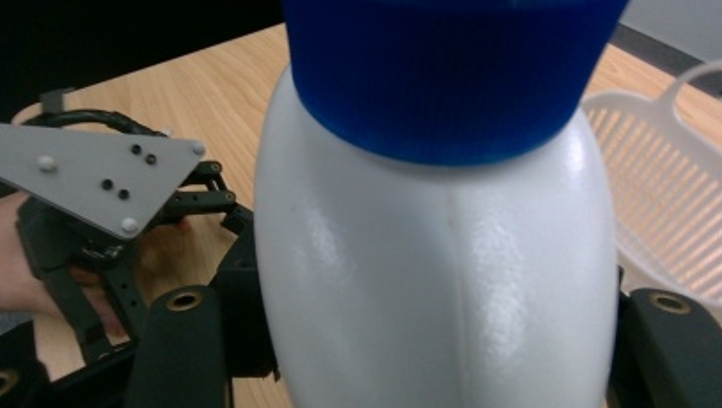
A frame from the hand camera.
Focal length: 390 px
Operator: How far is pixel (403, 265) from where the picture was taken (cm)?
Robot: Roughly 5.7 cm.
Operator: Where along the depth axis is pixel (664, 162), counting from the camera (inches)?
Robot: Roughly 9.4 in.
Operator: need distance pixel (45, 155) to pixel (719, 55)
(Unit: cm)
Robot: Roughly 169.7 cm.
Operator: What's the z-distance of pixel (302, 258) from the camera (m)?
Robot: Roughly 0.062 m.
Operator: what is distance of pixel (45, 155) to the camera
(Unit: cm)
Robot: Roughly 14.9 cm.
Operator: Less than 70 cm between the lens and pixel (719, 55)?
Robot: No.
